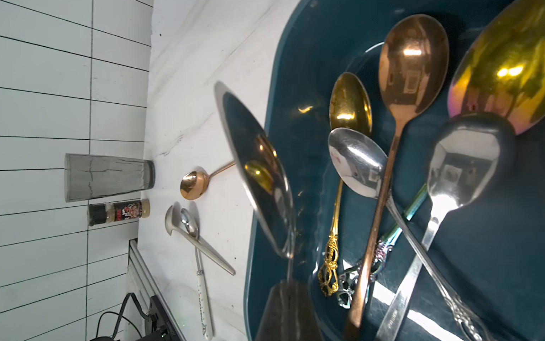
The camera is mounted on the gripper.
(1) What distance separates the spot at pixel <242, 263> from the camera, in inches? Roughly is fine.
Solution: 12 in
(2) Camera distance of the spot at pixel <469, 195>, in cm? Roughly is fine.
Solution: 12 cm
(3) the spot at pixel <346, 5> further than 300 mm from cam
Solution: No
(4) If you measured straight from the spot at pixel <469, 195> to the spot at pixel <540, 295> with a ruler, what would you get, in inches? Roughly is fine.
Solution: 2 in
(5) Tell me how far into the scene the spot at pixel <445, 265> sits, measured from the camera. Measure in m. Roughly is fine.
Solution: 0.14 m
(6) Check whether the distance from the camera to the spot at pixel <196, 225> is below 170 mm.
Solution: No
